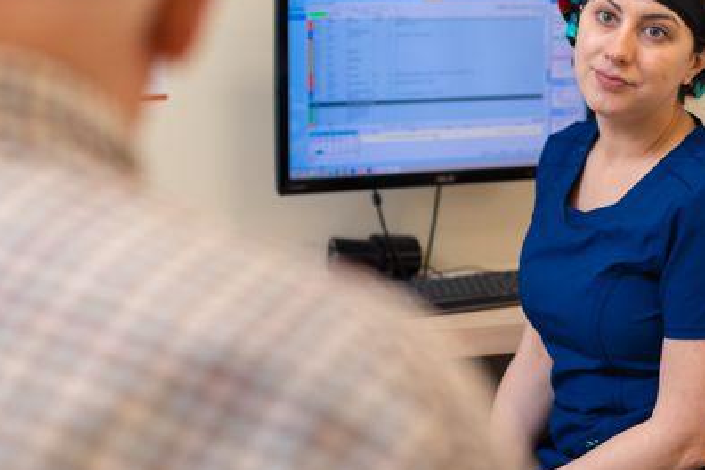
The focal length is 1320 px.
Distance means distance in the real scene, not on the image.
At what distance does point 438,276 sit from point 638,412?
77 centimetres

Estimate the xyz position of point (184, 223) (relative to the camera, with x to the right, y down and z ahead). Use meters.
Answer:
(-0.07, 0.00, 0.51)

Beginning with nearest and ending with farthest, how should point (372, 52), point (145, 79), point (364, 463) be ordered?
point (364, 463) → point (145, 79) → point (372, 52)

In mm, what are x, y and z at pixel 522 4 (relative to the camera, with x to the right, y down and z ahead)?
(319, -432, 2466)

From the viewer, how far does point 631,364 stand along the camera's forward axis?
1.75 m

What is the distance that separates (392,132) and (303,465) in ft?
6.47

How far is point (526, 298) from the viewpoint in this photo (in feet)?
6.18

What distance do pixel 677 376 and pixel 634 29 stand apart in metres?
0.49

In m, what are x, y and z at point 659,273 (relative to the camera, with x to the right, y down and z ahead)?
(0.40, 0.05, 1.71)

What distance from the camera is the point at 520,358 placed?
6.55ft

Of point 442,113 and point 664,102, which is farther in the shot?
point 442,113

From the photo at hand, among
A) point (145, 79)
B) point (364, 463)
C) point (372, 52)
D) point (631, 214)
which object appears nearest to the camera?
point (364, 463)

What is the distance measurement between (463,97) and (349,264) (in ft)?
1.24

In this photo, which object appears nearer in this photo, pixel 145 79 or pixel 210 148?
pixel 145 79

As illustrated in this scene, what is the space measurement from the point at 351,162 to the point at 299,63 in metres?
0.20

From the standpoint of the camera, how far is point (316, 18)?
2323 millimetres

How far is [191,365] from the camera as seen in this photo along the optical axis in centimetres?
46

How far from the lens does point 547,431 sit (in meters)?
1.99

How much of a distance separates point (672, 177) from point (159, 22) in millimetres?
1282

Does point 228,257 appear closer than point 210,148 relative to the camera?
Yes

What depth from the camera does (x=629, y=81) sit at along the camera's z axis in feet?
5.91

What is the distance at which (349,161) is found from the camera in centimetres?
239

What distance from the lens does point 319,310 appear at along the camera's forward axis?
1.63 feet
